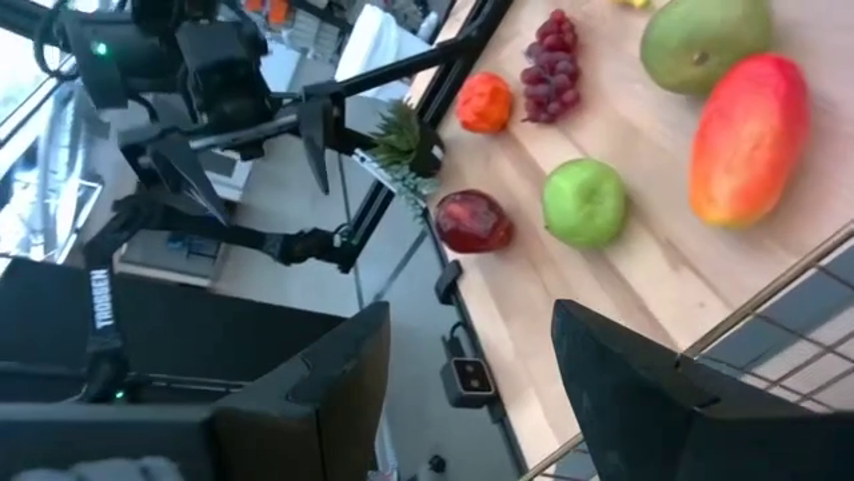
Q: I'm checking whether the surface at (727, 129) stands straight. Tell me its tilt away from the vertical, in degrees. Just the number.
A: 83
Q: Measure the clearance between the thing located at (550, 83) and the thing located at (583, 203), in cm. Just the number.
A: 11
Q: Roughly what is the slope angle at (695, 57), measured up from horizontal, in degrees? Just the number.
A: 64
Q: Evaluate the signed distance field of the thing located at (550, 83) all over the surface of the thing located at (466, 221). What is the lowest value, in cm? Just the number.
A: 9
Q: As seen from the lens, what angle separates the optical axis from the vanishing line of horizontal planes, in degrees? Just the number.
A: 30
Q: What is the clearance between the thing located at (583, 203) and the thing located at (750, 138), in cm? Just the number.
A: 7
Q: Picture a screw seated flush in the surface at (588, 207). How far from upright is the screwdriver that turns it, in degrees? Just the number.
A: 56
